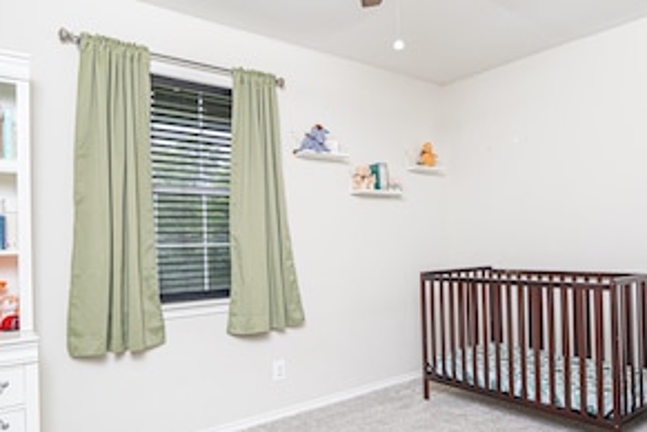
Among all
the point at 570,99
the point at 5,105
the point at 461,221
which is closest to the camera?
the point at 5,105

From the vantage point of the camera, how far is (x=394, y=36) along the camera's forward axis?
319 centimetres

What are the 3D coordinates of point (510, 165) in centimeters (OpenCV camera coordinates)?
(142, -37, 357)

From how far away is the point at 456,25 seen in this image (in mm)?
2955

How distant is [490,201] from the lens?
12.2 ft

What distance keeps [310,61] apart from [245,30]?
46cm

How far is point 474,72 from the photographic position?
3.82m

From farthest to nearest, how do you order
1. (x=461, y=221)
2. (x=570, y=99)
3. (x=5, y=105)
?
(x=461, y=221) → (x=570, y=99) → (x=5, y=105)

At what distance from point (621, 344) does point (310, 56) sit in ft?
8.49

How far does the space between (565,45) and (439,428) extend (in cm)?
257

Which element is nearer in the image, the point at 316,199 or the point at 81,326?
the point at 81,326

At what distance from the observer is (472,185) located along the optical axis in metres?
3.87

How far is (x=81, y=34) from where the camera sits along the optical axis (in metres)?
2.79

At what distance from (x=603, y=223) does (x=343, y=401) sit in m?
2.06

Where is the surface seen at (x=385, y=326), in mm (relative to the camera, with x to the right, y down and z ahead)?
(510, 814, 3702)

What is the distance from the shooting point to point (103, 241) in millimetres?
2704

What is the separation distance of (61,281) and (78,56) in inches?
43.1

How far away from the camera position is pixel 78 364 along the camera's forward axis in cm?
273

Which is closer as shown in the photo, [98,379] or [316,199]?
[98,379]

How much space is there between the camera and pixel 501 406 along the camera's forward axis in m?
2.98

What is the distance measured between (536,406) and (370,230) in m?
1.66

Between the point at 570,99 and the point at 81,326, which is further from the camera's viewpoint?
the point at 570,99

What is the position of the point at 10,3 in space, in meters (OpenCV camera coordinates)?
(-1.36, -0.97, 2.68)
